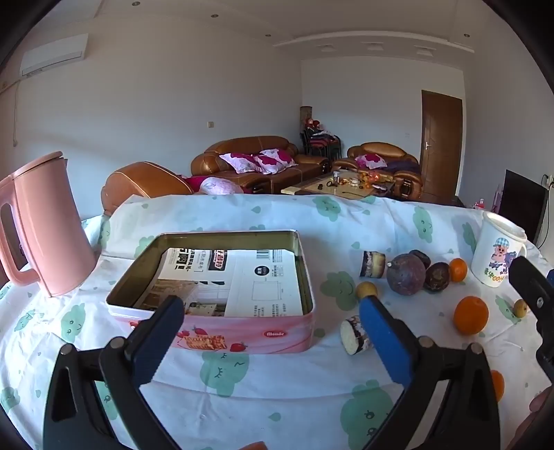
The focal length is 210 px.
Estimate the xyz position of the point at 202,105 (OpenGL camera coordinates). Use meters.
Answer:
(-0.918, 1.770, -2.349)

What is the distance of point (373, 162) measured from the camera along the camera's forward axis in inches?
119.79

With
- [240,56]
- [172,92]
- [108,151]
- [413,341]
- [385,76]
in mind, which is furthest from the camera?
[385,76]

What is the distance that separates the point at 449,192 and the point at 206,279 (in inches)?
186.35

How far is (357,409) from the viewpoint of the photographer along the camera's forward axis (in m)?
0.110

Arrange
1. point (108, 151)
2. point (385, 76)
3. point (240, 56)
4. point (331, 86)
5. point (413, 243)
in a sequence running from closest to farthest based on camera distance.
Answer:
point (413, 243) → point (108, 151) → point (240, 56) → point (385, 76) → point (331, 86)

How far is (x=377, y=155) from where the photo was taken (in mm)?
3246

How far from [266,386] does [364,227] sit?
25.7cm

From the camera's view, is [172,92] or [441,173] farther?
[441,173]

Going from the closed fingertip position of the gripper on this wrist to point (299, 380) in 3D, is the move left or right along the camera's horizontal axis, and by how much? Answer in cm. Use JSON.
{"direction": "right", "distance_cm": 2.3}

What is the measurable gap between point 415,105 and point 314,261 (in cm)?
449.7

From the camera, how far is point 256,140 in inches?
118.51

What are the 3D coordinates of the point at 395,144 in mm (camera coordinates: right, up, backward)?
(2451, 1829, -3367)

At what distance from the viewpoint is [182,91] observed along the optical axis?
2.043 metres

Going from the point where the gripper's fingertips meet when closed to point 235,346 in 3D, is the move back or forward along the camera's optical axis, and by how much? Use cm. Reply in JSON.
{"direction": "forward", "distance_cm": 3.2}

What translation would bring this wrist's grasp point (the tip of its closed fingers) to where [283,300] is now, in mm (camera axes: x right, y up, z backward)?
(14, -36, -97)

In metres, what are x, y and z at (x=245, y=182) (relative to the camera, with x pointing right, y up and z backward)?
(-0.257, 0.543, -2.065)

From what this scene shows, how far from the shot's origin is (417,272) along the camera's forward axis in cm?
19.3

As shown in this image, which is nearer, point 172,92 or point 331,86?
point 172,92

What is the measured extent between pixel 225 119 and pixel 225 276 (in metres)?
3.070

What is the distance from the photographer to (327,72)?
11.249ft

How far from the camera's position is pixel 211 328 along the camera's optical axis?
0.153 meters

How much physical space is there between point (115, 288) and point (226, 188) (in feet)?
4.074

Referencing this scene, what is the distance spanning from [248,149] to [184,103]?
1126 millimetres

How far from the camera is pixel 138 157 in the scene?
192.7cm

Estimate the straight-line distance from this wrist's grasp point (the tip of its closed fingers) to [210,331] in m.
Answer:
0.069

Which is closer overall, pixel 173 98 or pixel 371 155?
pixel 173 98
